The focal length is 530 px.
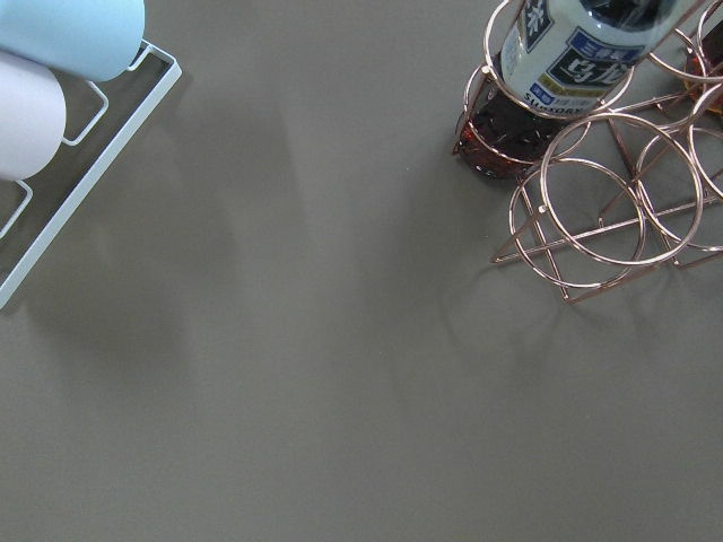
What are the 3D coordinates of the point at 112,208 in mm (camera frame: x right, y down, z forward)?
(-188, -50, 396)

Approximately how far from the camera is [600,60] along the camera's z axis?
0.24 metres

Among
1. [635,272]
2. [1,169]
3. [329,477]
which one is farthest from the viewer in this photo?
[635,272]

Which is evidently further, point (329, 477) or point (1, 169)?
point (329, 477)

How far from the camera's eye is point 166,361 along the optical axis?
1.216 ft

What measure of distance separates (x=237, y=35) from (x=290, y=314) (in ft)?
0.78

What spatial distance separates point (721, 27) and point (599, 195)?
14.7 centimetres

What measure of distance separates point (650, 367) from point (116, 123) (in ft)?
1.44

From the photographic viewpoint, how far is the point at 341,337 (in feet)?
1.23

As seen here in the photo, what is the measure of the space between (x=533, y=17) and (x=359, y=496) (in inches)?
11.94

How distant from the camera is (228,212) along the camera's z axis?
396 mm

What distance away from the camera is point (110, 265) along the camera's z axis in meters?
0.39

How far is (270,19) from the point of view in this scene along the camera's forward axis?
434 mm

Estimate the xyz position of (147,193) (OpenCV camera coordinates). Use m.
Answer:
(-0.163, -0.061, 0.399)

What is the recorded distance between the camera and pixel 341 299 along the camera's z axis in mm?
382

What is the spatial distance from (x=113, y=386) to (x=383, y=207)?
232 millimetres

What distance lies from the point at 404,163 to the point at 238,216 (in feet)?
0.44

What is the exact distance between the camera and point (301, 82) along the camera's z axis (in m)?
0.42

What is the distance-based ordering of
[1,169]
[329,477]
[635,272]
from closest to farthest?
[1,169], [329,477], [635,272]

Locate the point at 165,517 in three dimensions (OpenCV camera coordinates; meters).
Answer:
(-0.130, 0.162, 0.348)

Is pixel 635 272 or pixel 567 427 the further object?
pixel 635 272

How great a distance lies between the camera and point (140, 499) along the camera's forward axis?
13.78 inches
